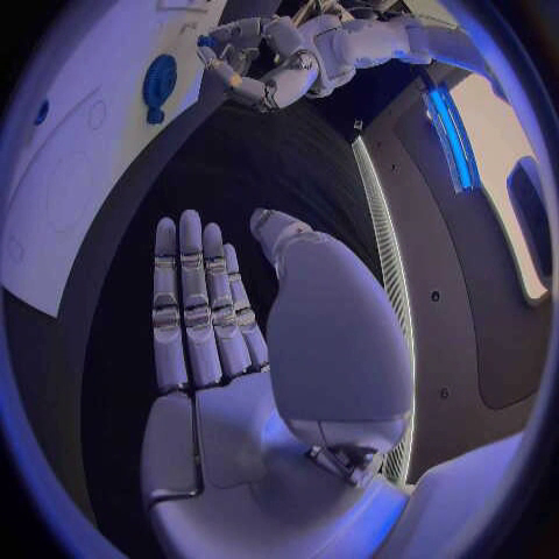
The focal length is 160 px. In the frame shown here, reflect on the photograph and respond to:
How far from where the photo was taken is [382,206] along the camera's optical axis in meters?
1.668

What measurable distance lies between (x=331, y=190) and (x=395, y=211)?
36.84 inches

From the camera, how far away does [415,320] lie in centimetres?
111.9

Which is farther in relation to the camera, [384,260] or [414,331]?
[384,260]

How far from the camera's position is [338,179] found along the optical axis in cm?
145.4

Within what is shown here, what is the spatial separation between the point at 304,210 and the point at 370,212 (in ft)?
4.575

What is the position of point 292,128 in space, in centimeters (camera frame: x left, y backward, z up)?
(-16.4, -123.4, 115.2)

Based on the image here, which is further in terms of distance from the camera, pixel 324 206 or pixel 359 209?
pixel 359 209

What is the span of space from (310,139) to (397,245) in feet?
4.359

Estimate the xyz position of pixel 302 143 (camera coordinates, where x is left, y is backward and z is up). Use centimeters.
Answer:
(-24.6, -124.0, 100.6)

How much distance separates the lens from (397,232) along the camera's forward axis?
4.730 feet

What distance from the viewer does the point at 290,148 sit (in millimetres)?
1117

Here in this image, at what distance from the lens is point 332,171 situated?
1.430m

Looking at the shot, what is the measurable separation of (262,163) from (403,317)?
5.326ft

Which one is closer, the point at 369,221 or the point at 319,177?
the point at 319,177

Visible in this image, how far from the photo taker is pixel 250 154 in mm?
871

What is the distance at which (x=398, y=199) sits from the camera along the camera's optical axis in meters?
1.437
